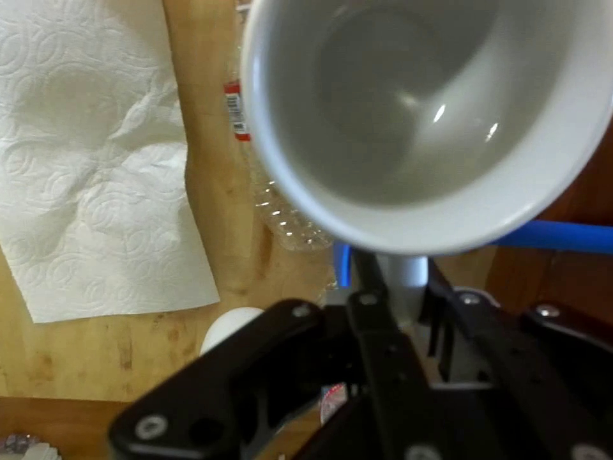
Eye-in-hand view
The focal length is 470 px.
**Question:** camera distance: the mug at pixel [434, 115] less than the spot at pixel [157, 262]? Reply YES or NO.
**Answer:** YES

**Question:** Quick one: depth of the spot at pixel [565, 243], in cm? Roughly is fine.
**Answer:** 24 centimetres

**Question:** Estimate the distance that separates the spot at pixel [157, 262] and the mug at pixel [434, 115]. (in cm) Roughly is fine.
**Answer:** 29 centimetres

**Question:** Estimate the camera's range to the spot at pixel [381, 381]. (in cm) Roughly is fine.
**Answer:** 9 centimetres

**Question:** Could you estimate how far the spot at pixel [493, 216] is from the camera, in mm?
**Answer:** 132 millimetres

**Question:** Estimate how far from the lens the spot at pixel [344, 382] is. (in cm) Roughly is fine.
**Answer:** 13 centimetres

